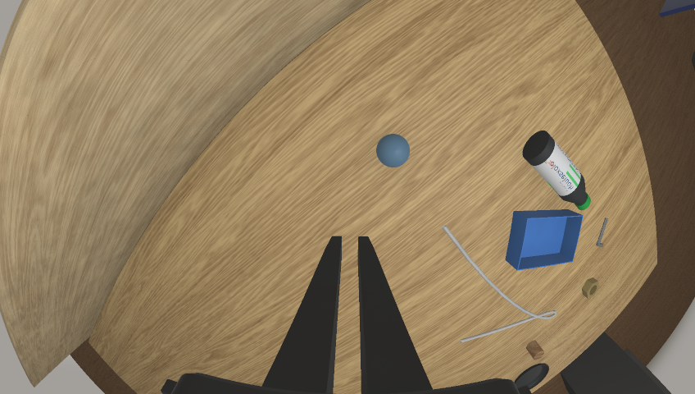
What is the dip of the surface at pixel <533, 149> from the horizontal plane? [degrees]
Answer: 90
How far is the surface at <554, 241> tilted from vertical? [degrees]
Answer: 90
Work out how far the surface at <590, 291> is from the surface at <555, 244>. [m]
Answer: 0.204
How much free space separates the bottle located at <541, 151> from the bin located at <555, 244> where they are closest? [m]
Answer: 0.006
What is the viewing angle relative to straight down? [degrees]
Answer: 12
